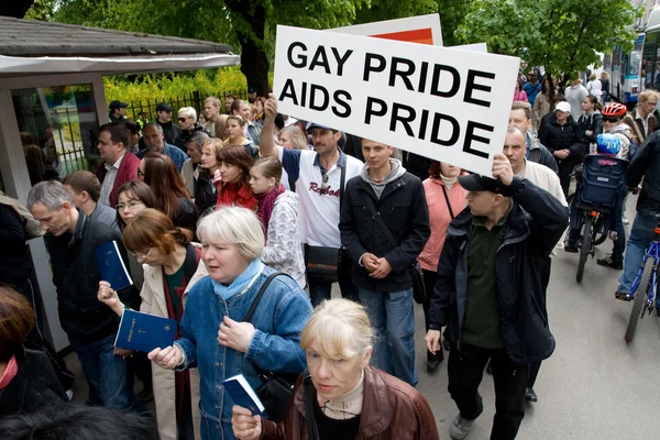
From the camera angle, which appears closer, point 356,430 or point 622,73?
point 356,430

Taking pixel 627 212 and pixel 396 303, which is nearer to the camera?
pixel 396 303

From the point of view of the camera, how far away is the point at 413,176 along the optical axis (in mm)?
3816

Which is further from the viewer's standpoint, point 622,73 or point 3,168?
point 622,73

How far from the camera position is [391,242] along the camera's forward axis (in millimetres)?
3820

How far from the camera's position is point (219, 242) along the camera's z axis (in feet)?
7.77

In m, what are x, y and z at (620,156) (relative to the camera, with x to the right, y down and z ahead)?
(3.32, -0.72, 6.23)

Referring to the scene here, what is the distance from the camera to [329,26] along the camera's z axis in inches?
537

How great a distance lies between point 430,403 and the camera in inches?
166

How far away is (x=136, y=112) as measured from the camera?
12984mm

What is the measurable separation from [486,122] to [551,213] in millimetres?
559

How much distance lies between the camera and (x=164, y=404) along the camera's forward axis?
3.22 meters

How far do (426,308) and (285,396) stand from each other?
2.75m

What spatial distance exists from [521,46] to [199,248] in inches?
421

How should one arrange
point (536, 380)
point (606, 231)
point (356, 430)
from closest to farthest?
point (356, 430)
point (536, 380)
point (606, 231)

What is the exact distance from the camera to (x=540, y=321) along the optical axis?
305 centimetres

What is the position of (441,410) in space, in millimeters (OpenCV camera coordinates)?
(842, 1440, 4117)

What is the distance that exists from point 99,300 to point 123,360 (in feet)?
1.59

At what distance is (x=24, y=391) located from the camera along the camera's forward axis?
2.10 meters

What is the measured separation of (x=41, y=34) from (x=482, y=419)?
15.4 ft

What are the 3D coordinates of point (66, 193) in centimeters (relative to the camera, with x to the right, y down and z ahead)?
(-168, -17, 348)

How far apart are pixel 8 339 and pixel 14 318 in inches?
3.8

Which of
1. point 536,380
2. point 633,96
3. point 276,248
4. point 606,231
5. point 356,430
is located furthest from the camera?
point 633,96
